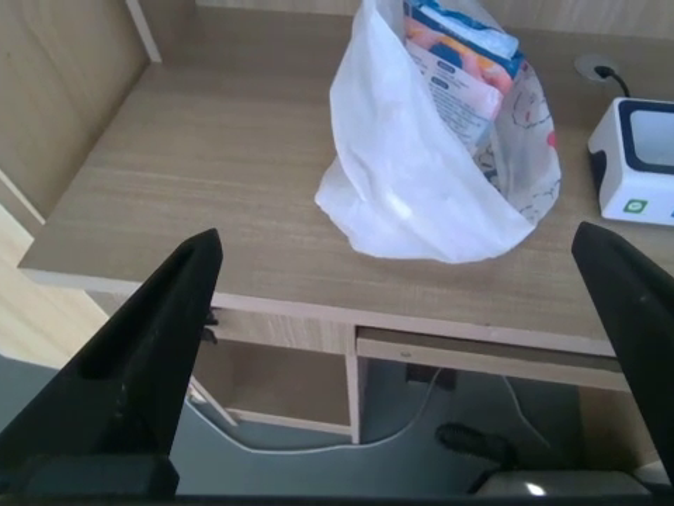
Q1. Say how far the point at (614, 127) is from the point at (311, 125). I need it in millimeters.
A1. 309

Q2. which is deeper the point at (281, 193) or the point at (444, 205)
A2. point at (281, 193)

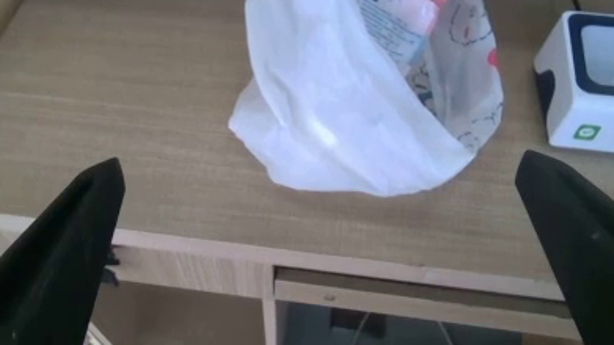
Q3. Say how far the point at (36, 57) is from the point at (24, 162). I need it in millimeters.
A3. 132

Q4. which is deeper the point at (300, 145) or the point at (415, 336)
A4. point at (415, 336)

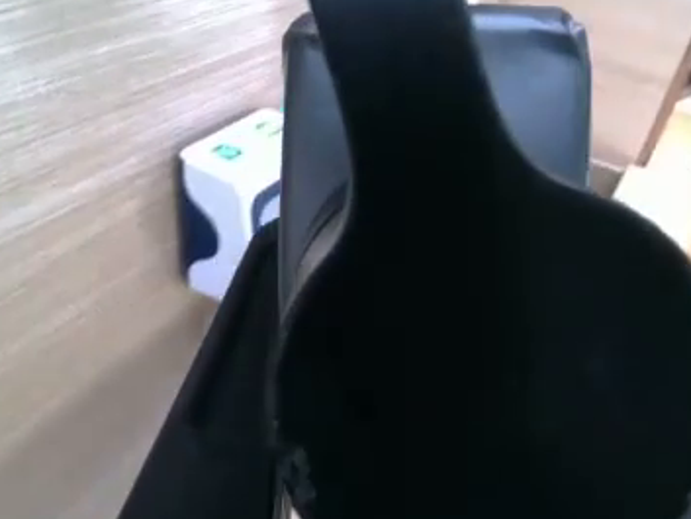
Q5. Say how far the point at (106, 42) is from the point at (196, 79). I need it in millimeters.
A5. 75

